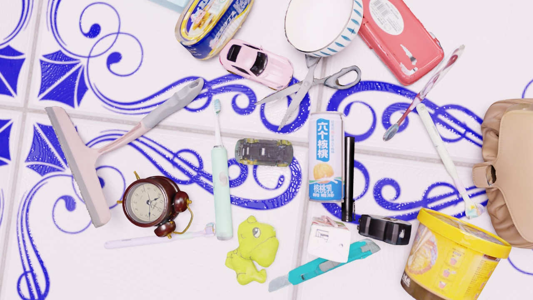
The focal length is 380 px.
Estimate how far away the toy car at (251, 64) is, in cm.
60.4
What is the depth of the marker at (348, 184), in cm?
59.1
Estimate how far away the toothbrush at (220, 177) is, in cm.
60.9
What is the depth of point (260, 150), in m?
0.579
